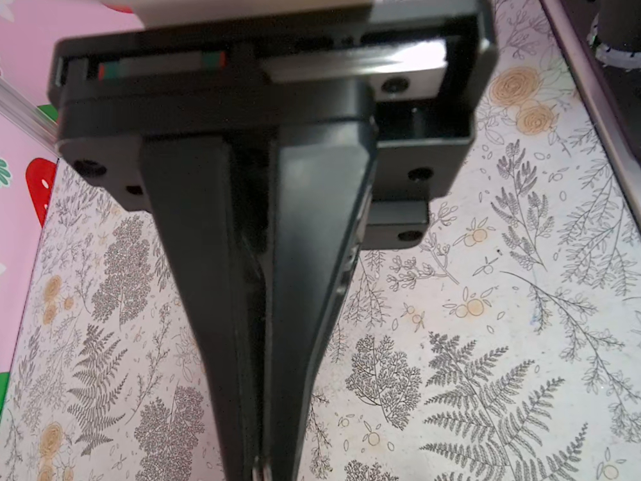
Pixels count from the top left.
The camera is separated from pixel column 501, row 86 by 0.43 m.
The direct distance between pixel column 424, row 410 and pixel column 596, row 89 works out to 0.27 m.
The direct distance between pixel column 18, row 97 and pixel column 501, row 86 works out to 0.73 m.
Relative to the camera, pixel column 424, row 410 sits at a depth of 0.32 m.
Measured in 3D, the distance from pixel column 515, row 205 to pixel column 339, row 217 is 0.32 m.
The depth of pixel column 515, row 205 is 0.37 m.
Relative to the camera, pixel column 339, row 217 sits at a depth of 0.09 m.
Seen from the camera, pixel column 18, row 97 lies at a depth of 0.71 m.
